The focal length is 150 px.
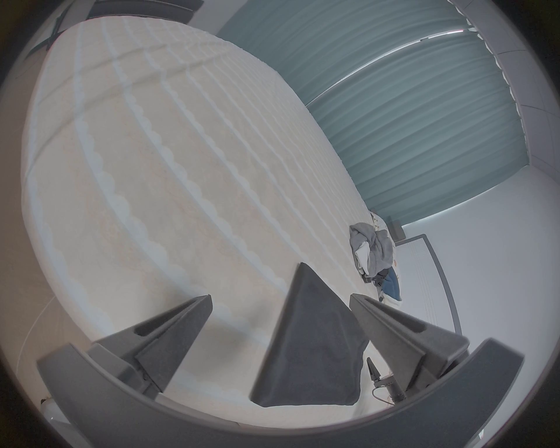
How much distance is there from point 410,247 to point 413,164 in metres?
0.817

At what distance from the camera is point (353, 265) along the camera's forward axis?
462 millimetres

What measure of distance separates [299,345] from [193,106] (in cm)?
40.4

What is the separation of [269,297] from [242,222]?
0.106 m

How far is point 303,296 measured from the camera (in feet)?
0.690

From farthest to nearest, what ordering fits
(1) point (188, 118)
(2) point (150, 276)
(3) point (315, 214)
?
(3) point (315, 214), (1) point (188, 118), (2) point (150, 276)

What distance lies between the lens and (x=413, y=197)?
1293mm

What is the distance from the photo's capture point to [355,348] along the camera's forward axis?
10.49 inches

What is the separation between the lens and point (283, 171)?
0.325 meters

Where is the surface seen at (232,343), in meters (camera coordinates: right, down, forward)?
(-0.048, 0.123, 0.128)

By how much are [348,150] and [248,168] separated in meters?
1.495

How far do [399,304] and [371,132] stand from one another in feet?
4.716

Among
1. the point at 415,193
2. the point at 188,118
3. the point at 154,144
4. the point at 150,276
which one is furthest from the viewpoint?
the point at 415,193

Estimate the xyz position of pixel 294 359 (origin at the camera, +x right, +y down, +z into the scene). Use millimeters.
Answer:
(21, 180, 161)

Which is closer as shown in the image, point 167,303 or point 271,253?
point 167,303

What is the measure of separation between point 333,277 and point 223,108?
0.440 meters

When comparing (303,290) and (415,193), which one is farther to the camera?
(415,193)

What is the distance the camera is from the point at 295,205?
12.39 inches

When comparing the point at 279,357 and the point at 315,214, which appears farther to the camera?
the point at 315,214

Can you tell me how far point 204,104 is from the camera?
21.3 cm

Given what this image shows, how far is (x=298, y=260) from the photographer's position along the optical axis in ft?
0.848

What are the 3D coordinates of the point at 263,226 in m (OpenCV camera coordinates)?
(-0.022, 0.004, 0.225)

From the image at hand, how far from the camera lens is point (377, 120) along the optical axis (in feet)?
3.554
